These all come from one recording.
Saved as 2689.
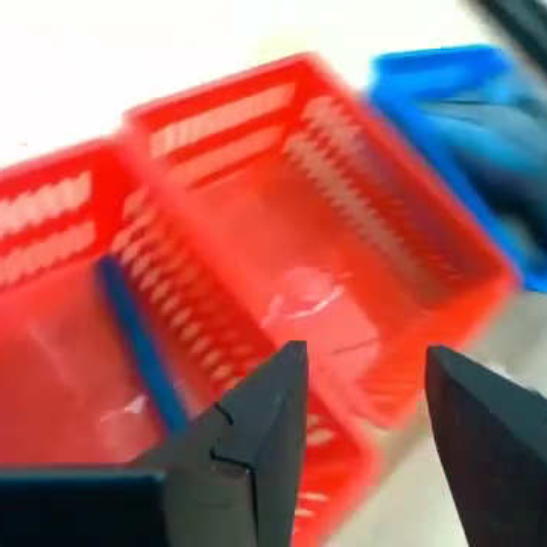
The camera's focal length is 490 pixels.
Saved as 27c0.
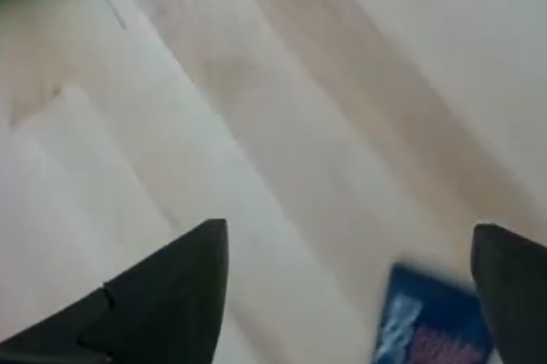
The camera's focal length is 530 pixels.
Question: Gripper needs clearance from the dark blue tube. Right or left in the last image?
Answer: Left

